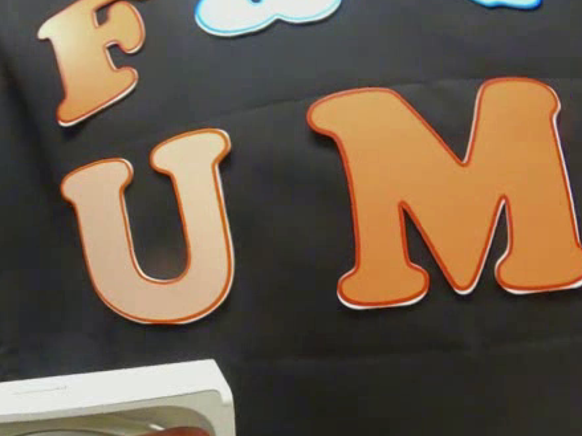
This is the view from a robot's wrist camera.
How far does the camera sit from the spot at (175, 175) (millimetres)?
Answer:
617 millimetres
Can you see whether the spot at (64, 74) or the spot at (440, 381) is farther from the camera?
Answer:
the spot at (64, 74)
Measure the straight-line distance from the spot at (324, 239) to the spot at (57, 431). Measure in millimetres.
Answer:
433 millimetres
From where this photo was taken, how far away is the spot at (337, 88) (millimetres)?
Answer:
581 millimetres
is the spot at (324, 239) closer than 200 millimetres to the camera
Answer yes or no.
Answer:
no
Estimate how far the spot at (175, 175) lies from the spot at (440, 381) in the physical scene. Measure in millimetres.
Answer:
503 millimetres
